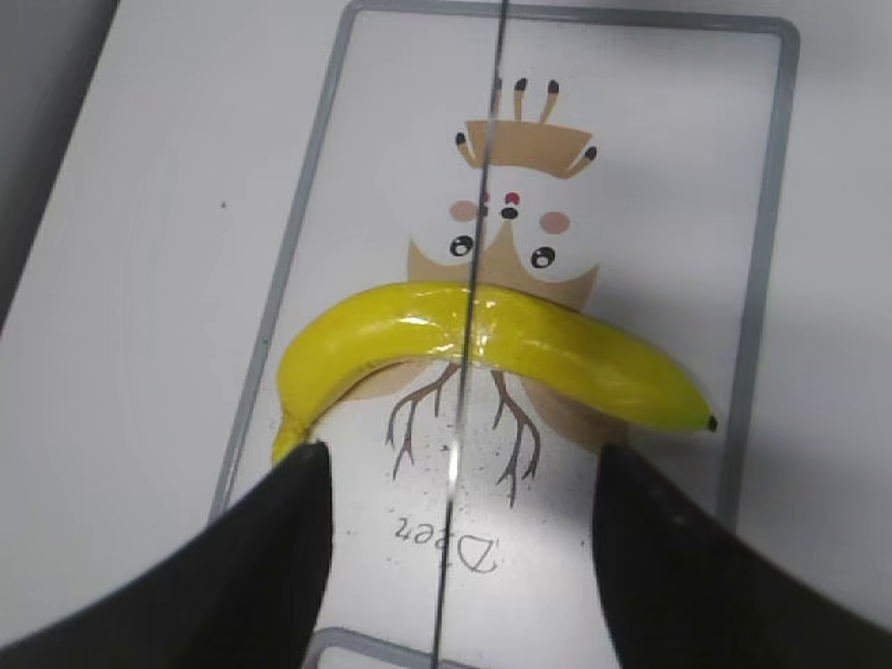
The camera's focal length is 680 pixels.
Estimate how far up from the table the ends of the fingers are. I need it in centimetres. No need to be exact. About 18 centimetres
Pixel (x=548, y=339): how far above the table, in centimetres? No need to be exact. About 4 centimetres
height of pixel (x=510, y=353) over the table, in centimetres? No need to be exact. About 4 centimetres
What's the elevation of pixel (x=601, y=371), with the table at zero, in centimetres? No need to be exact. About 4 centimetres
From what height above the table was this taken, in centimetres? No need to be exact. About 30 centimetres
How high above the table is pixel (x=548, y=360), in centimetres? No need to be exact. About 4 centimetres
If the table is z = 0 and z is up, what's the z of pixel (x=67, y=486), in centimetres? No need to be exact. About 0 centimetres
